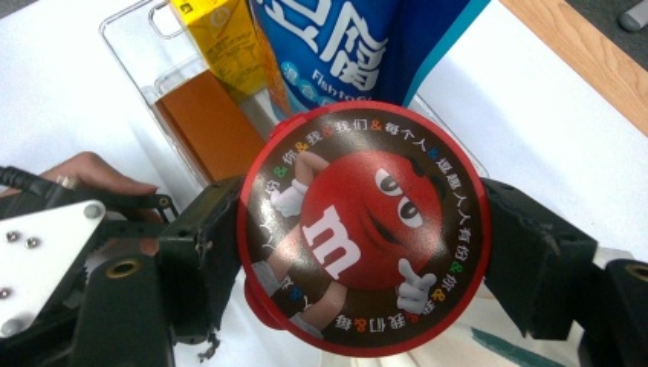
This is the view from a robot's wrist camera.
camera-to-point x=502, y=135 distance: 12 in
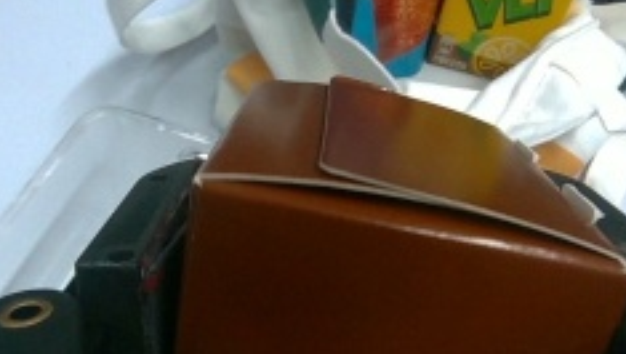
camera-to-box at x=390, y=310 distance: 3 in
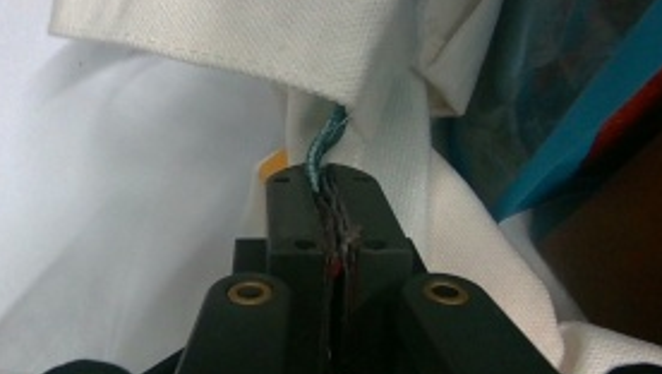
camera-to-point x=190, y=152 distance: 7 in
